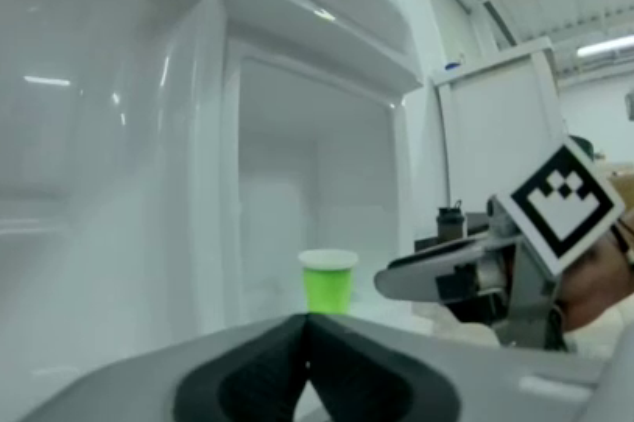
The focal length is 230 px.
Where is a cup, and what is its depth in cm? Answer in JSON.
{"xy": [329, 281], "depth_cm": 25.7}
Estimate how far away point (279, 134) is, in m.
0.390
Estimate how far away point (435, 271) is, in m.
0.152
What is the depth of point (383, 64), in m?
0.259
